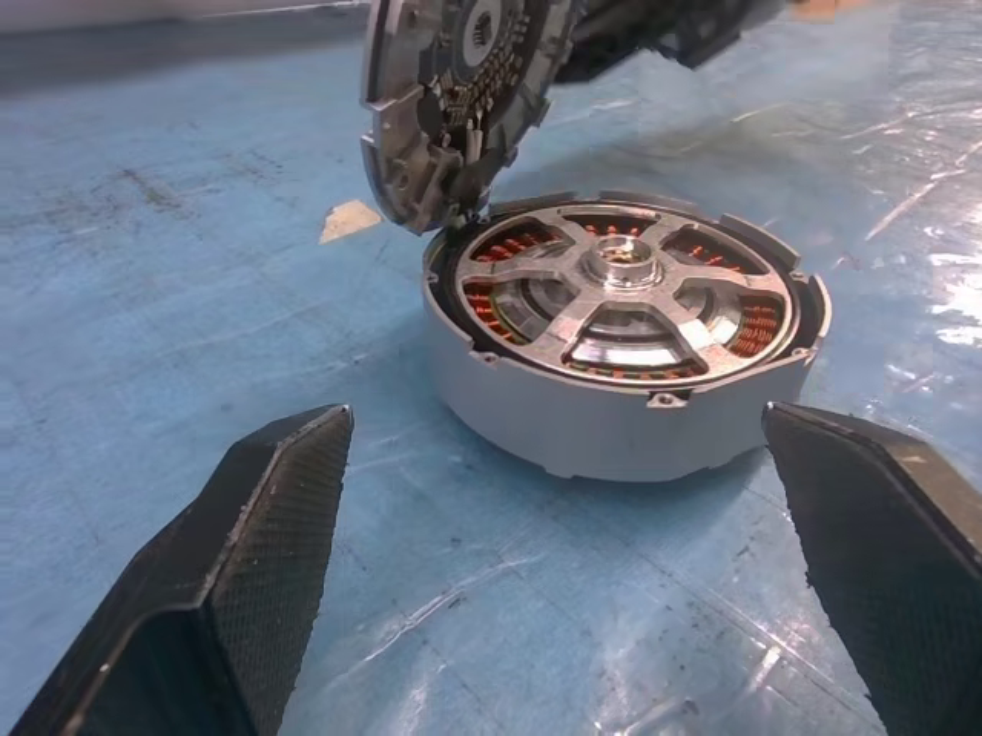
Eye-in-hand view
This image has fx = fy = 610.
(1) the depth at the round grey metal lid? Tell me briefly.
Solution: It's about 133 mm away.
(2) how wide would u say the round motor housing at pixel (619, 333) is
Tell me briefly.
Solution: That'd be about 83 mm.
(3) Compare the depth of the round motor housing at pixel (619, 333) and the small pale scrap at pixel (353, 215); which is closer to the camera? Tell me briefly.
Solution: Should be the round motor housing.
